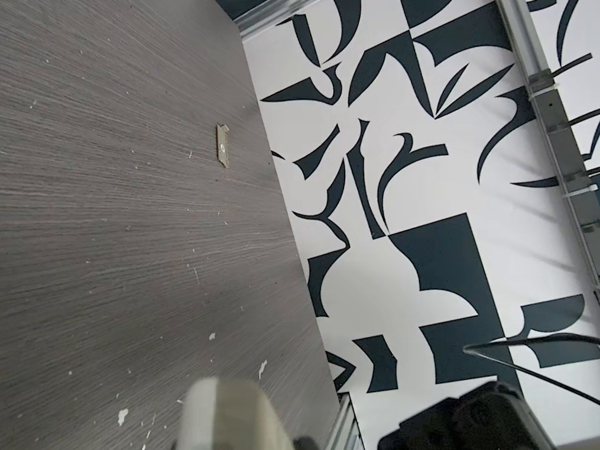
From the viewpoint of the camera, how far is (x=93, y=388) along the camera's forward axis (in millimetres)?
227

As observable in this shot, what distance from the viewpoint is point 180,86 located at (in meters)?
0.47

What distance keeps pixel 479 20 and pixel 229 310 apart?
2.095 ft

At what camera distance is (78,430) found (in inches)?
8.24

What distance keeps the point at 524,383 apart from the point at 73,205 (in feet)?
2.44

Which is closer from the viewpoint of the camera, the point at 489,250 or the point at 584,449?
the point at 584,449

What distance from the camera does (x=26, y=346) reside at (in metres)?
0.19

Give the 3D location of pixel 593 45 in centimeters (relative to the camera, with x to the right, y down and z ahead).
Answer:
(44.7, -26.0, 70.1)

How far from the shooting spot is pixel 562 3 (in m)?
0.71

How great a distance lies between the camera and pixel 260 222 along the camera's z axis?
1.966 ft

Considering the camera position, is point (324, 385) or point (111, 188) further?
point (324, 385)

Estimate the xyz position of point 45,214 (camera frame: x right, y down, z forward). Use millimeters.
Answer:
(-160, -6, 228)

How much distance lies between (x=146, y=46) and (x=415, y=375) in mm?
669

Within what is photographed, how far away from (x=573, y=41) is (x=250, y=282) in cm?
62.7

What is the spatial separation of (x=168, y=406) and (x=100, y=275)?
0.359 ft

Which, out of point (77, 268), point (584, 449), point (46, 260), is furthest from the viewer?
point (77, 268)

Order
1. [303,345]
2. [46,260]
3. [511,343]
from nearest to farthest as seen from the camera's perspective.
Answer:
[46,260] < [303,345] < [511,343]

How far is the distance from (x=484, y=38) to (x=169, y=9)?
1.747 ft

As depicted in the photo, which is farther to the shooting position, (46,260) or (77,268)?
(77,268)

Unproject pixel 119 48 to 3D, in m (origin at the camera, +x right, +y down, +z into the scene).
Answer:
(-0.173, -0.157, 0.358)

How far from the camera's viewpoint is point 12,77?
0.23 meters

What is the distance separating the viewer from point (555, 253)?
0.71 meters

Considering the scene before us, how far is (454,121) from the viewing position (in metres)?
0.75
